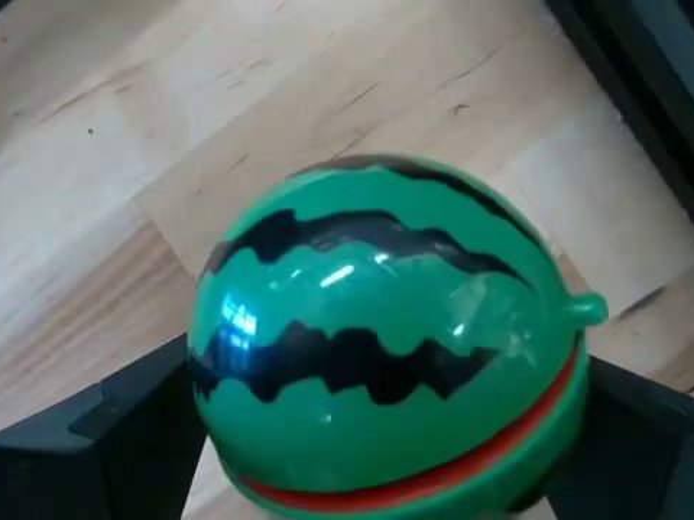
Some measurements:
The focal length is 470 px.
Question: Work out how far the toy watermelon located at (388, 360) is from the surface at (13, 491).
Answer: I'd say 4.3cm.

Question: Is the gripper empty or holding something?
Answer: Holding something

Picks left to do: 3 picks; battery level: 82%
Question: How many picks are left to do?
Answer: 3 picks

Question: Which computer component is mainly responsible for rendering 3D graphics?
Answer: The GPU (graphics processing unit)

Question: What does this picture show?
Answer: A black gripper holds a shiny green toy watermelon with dark wavy stripes and a red band above a light wooden surface.

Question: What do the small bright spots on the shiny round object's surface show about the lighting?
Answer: Light is reflecting off it

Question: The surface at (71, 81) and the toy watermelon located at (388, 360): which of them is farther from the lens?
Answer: The farther one is the surface at (71, 81).

